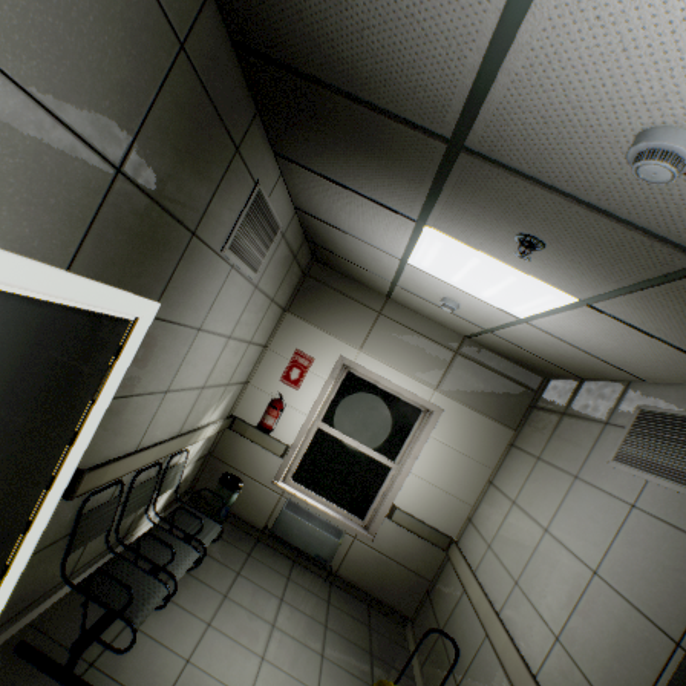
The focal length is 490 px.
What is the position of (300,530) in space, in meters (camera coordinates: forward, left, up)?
(5.65, 0.52, -2.21)

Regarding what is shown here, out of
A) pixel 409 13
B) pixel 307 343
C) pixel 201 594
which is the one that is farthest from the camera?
pixel 307 343

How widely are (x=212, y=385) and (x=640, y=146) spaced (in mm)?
3644

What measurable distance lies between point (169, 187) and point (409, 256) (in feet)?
6.85

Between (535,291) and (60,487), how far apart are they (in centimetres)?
289

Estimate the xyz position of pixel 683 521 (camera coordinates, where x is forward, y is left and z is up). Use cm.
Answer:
(281, -182, -97)

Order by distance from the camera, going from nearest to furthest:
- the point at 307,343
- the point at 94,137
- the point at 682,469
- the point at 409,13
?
the point at 409,13 < the point at 94,137 < the point at 682,469 < the point at 307,343

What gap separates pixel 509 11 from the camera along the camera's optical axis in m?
1.26

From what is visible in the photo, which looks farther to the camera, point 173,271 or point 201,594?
point 201,594

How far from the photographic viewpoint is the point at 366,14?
1465 millimetres

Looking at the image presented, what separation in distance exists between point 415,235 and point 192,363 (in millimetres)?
1797

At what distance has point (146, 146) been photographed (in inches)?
70.1

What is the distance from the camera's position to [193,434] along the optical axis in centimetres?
435

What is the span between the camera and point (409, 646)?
5.27 metres

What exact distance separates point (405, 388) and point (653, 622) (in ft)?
11.4

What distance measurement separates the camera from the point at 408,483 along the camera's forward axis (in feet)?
19.0

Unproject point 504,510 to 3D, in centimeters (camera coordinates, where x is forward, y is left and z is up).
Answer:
(495, -156, -166)

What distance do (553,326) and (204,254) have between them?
2458 millimetres

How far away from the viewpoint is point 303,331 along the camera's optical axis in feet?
19.4

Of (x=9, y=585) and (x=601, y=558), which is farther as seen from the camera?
(x=601, y=558)

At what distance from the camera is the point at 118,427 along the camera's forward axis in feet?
9.12

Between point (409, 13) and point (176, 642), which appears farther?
point (176, 642)

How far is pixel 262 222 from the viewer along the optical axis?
3402mm
